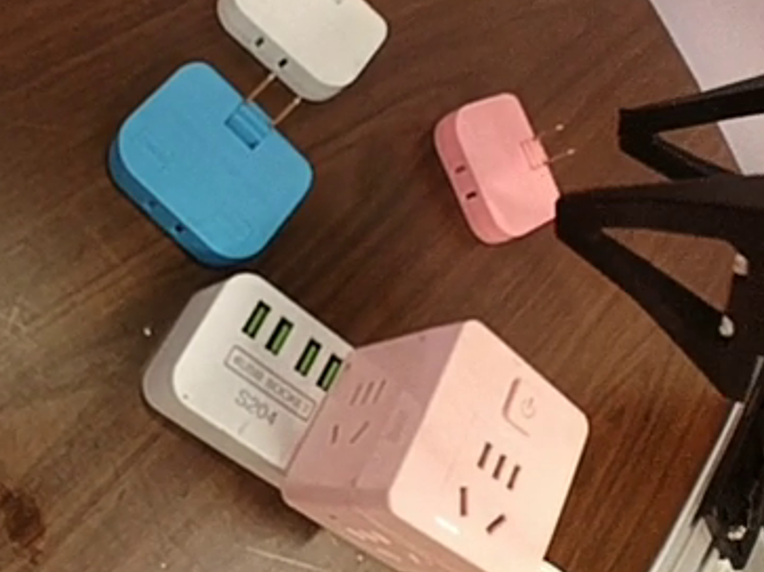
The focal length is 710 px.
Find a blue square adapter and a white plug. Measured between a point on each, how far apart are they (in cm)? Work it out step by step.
Blue square adapter: pixel (200, 158), depth ≈ 24.0 cm
White plug: pixel (291, 7), depth ≈ 27.2 cm
Gap in the image plane ≈ 7.5 cm
Depth gap = 27.2 - 24.0 = 3.2 cm
Distance = sqrt(gap in the image plane^2 + depth gap^2) = sqrt(7.5^2 + 3.2^2) = 8.2 cm
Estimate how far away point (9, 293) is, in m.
0.215
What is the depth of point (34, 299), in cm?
21.9
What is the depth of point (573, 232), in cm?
20.2
